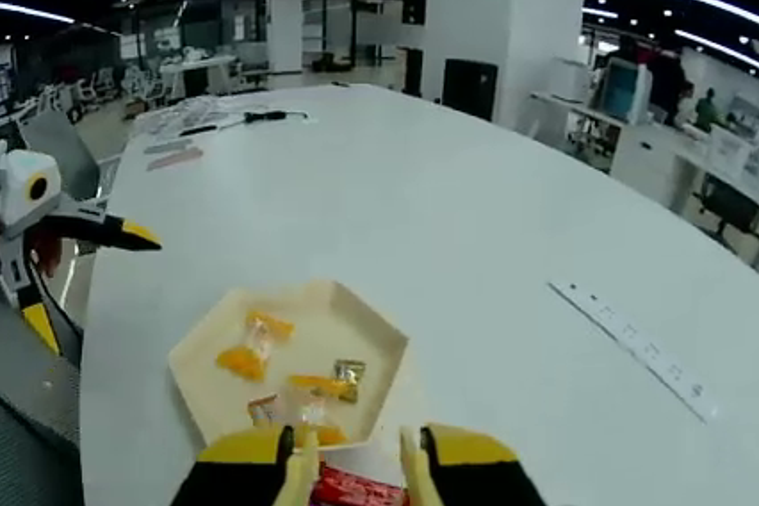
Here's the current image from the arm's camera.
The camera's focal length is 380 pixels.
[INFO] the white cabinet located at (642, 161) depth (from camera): 169.1 cm
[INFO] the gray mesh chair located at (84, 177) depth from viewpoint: 123.0 cm
